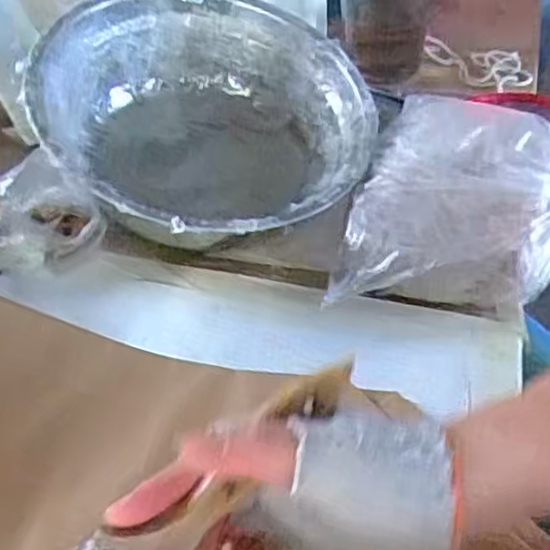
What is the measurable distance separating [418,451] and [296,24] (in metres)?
0.378

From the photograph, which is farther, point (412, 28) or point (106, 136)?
point (412, 28)

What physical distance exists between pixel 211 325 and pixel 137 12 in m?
0.247

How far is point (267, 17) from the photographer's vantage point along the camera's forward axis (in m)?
0.551

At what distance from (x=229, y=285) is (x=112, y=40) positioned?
0.206m

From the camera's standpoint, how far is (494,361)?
42.3cm

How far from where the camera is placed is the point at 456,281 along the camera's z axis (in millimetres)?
436

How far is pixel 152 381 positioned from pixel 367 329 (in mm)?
138

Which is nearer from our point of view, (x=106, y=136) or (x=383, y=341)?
(x=383, y=341)

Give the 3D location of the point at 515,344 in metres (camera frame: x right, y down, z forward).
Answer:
(0.148, 0.043, 0.431)

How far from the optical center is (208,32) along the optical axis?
56.2 cm

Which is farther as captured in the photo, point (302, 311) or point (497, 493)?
point (302, 311)

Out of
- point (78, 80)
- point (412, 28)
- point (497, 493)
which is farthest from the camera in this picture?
point (412, 28)

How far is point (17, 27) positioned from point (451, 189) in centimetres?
39.5

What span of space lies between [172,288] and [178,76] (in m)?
0.190

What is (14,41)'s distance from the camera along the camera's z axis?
599 millimetres

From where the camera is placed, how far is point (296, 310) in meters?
0.465

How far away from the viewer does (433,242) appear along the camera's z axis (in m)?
0.422

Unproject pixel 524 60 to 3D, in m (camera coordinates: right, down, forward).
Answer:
(0.226, -0.194, 0.653)

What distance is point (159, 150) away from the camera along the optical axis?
0.556 meters

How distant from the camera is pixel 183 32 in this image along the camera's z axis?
55.6cm

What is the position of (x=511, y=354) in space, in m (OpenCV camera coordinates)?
(0.143, 0.049, 0.425)

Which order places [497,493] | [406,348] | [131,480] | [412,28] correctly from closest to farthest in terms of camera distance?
[497,493], [131,480], [406,348], [412,28]
